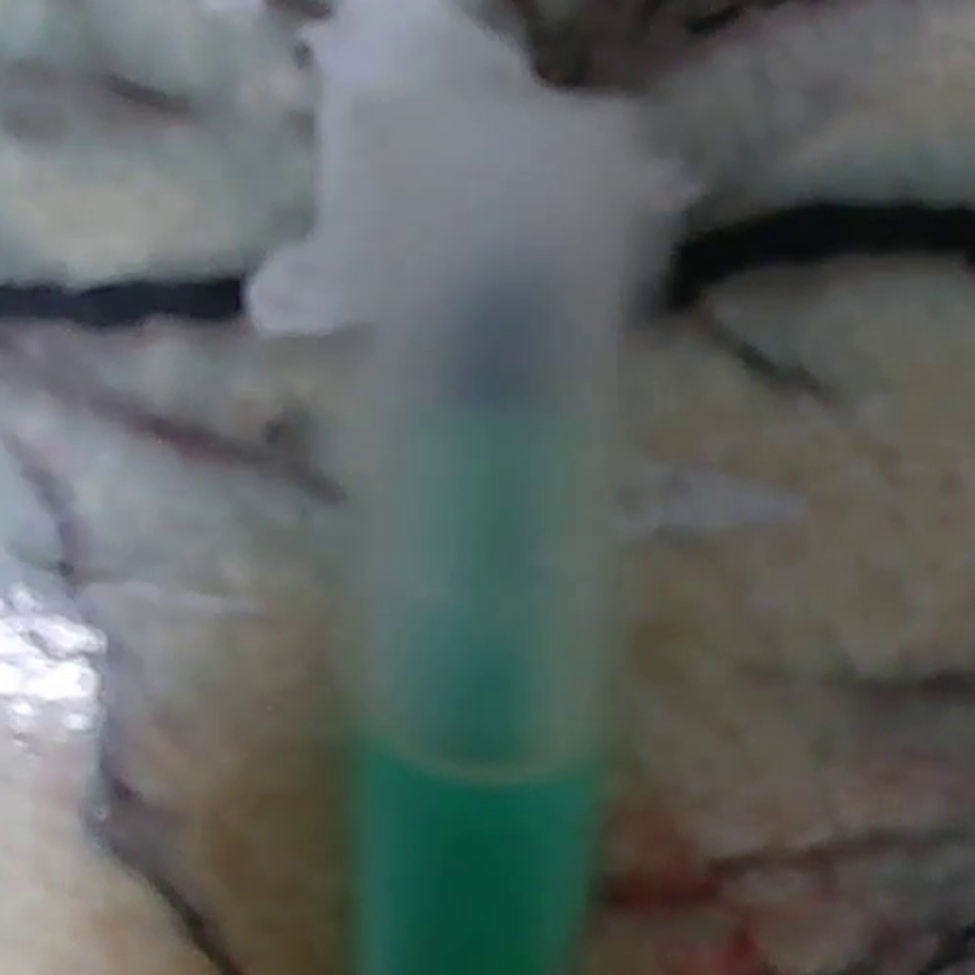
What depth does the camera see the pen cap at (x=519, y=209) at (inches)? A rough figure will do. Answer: Around 3 in.
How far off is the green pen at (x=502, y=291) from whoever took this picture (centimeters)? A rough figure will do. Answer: Around 7 cm.
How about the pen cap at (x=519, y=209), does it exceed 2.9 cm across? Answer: No.
